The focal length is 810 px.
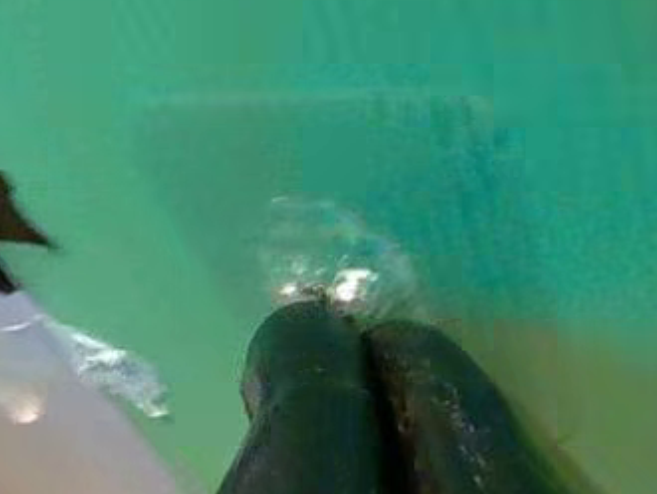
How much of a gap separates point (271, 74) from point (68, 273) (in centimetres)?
9.0

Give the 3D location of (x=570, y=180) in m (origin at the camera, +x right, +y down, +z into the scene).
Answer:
(0.022, -0.006, 0.073)

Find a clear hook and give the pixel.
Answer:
[335,271]

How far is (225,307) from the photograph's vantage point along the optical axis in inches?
4.92

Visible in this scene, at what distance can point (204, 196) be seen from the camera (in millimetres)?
106

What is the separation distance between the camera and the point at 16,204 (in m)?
0.147

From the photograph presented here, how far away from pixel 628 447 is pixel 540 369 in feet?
0.047

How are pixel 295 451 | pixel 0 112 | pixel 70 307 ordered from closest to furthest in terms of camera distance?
pixel 295 451, pixel 0 112, pixel 70 307

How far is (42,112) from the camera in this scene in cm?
11.5

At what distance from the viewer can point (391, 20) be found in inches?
2.78

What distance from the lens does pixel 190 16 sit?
3.31 inches

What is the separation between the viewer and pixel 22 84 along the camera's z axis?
11.3 centimetres

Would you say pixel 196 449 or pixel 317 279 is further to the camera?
pixel 196 449

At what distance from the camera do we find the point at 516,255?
0.271 feet

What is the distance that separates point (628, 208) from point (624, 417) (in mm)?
31

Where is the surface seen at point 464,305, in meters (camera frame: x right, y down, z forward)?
(0.016, 0.007, 0.093)

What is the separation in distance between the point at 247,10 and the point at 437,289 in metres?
0.038

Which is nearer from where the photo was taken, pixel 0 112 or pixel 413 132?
pixel 413 132
